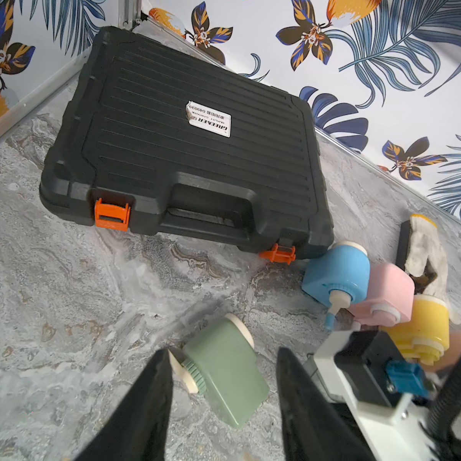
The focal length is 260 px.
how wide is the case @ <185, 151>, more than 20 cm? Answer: Yes
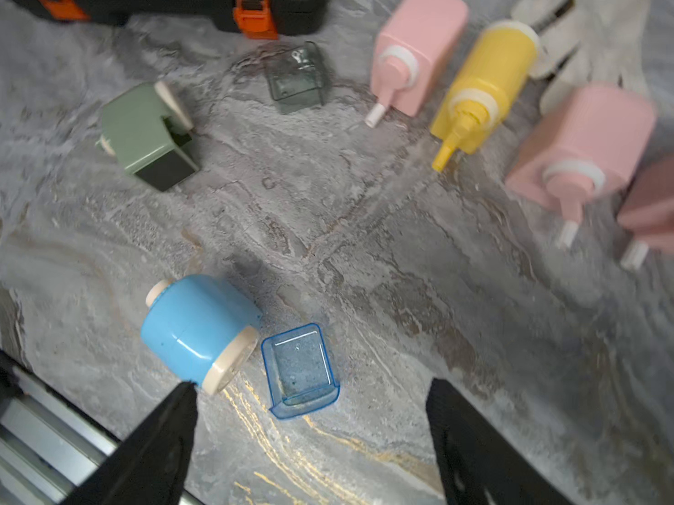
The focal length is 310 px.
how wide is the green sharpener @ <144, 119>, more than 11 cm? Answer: No
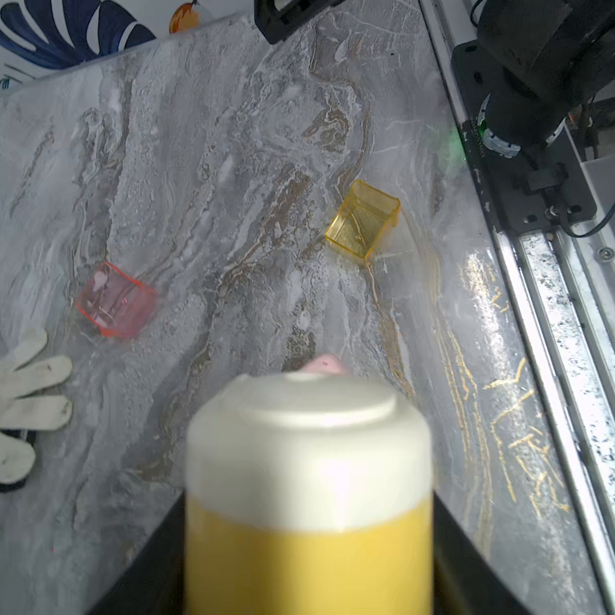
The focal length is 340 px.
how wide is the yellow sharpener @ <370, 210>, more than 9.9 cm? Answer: No
